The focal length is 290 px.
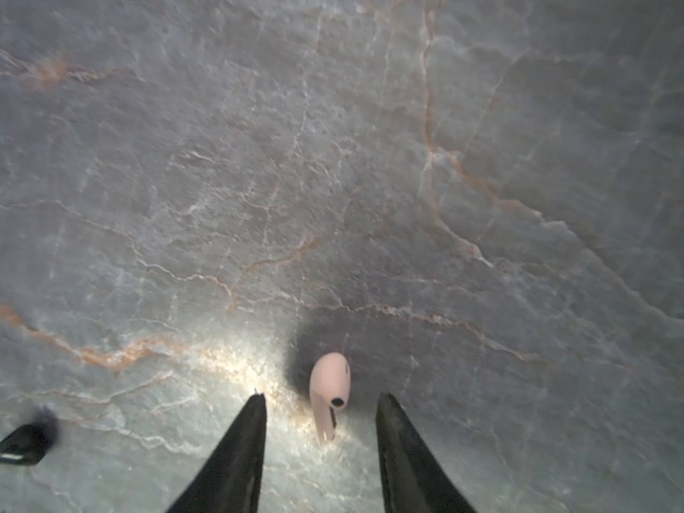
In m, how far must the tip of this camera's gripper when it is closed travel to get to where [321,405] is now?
0.009

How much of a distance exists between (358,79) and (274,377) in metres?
0.11

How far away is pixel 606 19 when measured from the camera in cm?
9.5

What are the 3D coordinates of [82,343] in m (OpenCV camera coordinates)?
(-0.111, 0.035, 0.116)

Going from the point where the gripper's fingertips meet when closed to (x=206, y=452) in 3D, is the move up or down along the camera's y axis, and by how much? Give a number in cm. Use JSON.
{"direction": "down", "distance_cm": 2.8}

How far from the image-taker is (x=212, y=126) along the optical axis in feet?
0.34

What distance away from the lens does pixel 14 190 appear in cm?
11.2

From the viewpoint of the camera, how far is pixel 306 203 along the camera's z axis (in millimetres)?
105

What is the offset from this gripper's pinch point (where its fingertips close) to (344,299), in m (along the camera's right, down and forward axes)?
(0.009, -0.032, 0.012)

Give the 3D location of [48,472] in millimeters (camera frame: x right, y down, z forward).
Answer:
(-132, 90, 122)

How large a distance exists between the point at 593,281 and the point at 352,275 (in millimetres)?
79

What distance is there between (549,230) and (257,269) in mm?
103

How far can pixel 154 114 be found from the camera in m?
0.10

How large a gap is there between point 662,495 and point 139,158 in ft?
0.72

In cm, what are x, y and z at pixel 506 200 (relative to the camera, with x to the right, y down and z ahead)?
(5.5, -1.8, 10.2)

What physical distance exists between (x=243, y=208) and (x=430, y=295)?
0.07 metres

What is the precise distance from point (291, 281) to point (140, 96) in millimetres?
90

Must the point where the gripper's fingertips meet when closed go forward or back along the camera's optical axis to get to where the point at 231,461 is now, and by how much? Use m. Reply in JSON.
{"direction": "back", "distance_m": 0.031}

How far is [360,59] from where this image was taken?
3.94 inches

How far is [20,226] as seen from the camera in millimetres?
113

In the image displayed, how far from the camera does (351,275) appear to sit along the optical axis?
0.350 feet

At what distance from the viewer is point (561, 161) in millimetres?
100
